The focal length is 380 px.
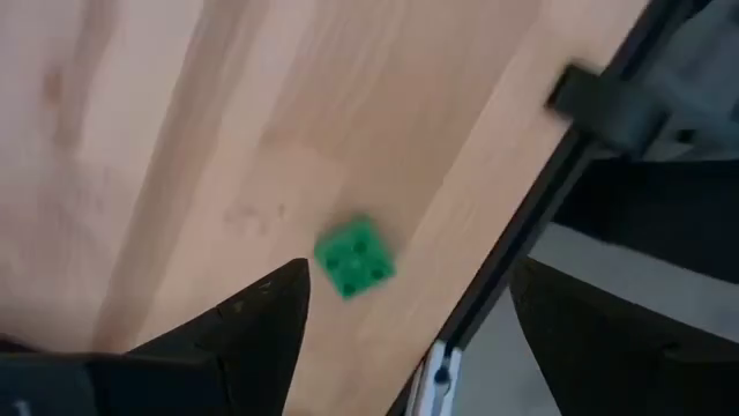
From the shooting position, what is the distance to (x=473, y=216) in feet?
0.69

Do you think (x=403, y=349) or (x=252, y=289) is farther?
(x=403, y=349)

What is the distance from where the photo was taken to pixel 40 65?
0.18 metres

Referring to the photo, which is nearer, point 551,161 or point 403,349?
point 551,161

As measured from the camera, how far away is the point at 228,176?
19.8 cm

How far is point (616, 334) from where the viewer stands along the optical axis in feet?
0.21

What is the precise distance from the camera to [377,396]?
0.24 metres

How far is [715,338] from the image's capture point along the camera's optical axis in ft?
0.20

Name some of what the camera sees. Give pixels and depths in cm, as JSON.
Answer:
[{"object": "small green block", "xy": [355, 257], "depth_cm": 19.3}]

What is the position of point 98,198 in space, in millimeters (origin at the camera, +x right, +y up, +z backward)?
(-147, 7, -199)

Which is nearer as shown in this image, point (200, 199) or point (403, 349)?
point (200, 199)

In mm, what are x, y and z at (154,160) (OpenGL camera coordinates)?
(-114, 27, -194)

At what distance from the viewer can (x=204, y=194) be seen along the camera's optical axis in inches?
7.89

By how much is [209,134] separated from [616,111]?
0.21 m

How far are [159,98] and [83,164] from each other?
0.182 ft

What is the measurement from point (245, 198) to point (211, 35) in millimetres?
81

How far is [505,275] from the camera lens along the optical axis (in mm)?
222

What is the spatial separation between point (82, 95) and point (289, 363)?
0.18 m
